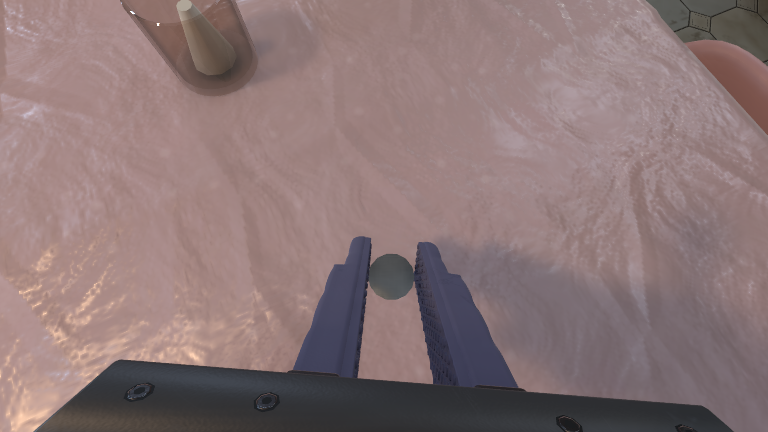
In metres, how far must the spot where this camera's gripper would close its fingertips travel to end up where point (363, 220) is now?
0.086

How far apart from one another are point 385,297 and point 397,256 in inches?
1.01

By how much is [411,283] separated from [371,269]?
25mm

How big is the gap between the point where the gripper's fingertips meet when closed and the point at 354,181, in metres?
0.111

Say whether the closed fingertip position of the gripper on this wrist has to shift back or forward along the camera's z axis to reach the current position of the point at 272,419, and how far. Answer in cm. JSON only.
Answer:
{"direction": "back", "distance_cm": 14.5}

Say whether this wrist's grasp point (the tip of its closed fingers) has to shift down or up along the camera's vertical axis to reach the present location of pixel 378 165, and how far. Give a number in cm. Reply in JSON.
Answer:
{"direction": "up", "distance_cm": 7.0}

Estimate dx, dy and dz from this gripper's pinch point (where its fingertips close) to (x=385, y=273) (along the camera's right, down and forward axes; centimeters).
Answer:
(-0.5, 0.9, 0.0)

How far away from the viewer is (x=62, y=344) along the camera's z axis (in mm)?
249

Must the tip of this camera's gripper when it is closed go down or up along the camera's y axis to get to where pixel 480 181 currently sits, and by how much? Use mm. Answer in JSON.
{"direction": "up", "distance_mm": 56}

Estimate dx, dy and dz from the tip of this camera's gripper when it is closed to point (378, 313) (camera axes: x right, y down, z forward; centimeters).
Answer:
(-1.0, 5.0, 5.8)

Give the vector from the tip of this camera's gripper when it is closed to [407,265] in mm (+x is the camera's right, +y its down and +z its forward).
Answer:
(9, 5, 2)

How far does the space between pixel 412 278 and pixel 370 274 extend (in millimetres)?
25

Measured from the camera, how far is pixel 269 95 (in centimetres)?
32.0

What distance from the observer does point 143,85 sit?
0.317 meters

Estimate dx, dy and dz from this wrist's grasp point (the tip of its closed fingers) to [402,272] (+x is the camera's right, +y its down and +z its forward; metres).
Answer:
(0.006, 0.009, 0.001)

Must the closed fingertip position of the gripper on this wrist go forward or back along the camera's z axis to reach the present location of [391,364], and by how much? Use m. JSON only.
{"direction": "forward", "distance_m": 0.048}

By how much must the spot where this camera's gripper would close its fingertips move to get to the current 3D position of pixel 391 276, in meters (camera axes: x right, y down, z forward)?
(-0.001, 0.011, 0.000)

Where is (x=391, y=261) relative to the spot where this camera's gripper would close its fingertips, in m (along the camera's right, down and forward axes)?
(-0.001, 0.002, 0.003)

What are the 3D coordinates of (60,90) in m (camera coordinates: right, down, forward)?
(-0.295, -0.115, 0.312)

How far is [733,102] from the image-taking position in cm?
33.9
